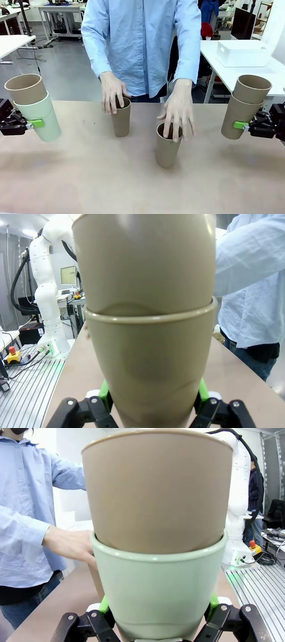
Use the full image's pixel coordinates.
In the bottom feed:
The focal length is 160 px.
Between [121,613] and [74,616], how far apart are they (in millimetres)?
34

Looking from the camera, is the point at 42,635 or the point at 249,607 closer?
the point at 249,607

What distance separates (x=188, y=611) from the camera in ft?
0.246

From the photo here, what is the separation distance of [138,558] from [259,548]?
3.501ft

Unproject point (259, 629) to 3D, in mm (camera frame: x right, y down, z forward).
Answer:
(63, 49, 60)

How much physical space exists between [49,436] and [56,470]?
153.6 cm

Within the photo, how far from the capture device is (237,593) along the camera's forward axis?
0.594 metres

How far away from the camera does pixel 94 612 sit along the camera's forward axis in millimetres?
96

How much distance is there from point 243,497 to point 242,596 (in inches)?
18.99

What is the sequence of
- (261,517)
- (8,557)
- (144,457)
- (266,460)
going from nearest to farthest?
(144,457) < (8,557) < (261,517) < (266,460)

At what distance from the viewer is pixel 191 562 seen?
60 millimetres

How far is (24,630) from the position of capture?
30.2 cm

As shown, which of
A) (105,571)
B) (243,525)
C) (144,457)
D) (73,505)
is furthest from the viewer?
(73,505)

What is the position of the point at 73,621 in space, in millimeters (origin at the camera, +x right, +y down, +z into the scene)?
(-43, 51, 84)

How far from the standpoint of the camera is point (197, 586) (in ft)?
0.223

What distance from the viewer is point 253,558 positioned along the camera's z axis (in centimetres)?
81.2

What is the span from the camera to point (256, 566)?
0.764m

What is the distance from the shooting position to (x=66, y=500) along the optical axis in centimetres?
192.8

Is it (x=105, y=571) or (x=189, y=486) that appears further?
(x=105, y=571)

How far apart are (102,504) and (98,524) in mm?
11

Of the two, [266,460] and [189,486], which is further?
[266,460]

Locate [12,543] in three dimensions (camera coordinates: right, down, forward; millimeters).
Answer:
(-292, 12, 278)

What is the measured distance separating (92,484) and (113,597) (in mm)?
56
